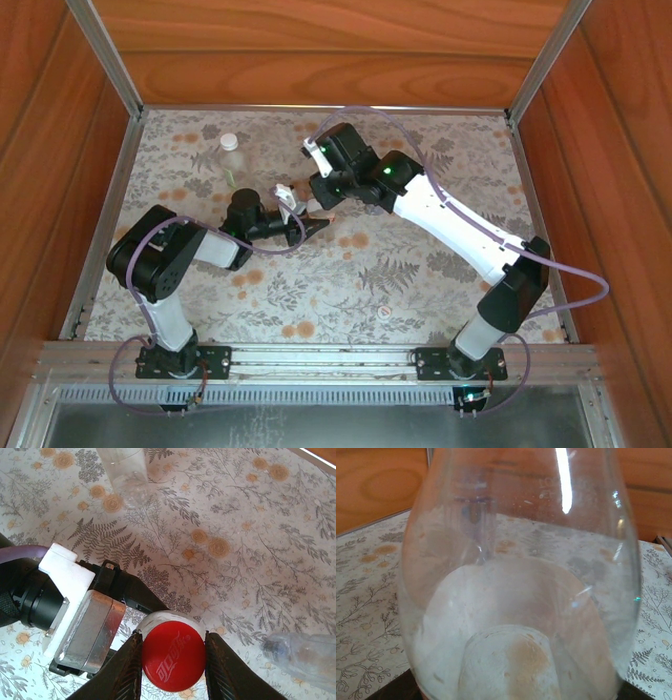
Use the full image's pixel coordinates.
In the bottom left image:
<question>How much distance separates the camera from the red cap at x=173, y=653?</question>
<answer>3.5 in</answer>
